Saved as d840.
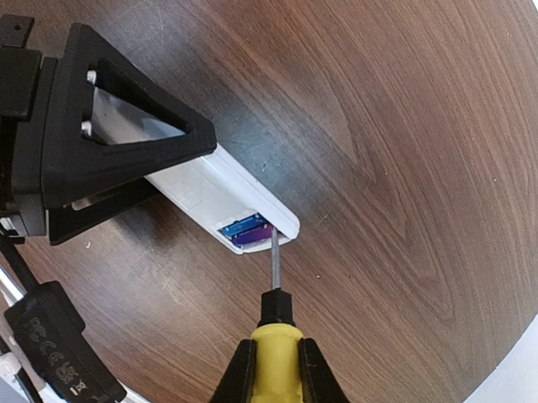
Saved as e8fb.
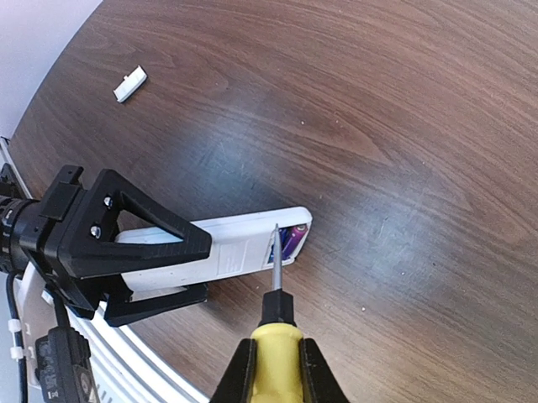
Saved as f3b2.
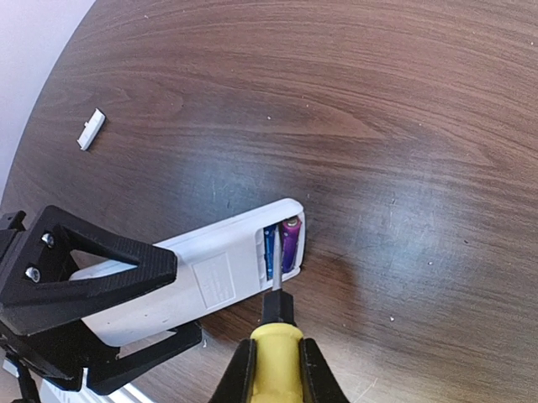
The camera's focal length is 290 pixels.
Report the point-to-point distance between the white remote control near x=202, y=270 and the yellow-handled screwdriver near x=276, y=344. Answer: 6.0 cm
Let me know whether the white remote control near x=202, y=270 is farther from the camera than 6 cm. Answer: Yes
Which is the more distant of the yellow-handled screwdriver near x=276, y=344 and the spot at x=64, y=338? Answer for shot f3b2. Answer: The spot at x=64, y=338
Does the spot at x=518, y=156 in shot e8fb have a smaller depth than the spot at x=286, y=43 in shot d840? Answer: No
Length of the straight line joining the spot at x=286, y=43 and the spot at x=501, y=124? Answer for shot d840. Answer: 24.4 cm
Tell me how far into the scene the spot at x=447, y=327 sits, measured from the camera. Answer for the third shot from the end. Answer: 26.3 cm
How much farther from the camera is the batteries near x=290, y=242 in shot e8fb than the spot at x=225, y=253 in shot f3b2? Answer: 6.5 cm
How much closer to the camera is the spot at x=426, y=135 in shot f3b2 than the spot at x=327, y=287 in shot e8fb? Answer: 4.5 cm
